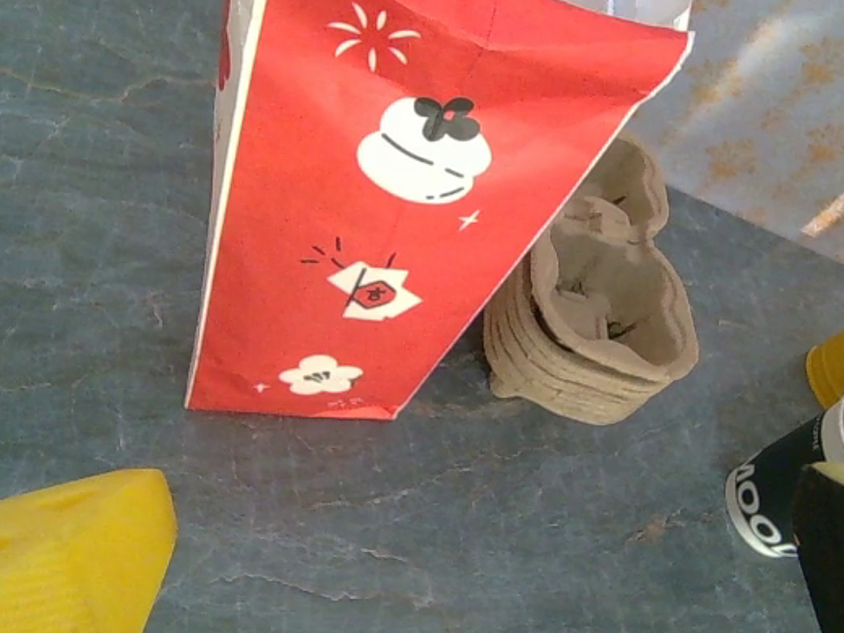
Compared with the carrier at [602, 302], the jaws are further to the left in the image.
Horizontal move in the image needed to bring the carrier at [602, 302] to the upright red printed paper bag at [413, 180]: left.
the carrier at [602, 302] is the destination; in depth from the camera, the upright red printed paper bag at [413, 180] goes farther
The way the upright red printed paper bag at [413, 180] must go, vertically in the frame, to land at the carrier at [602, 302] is down.
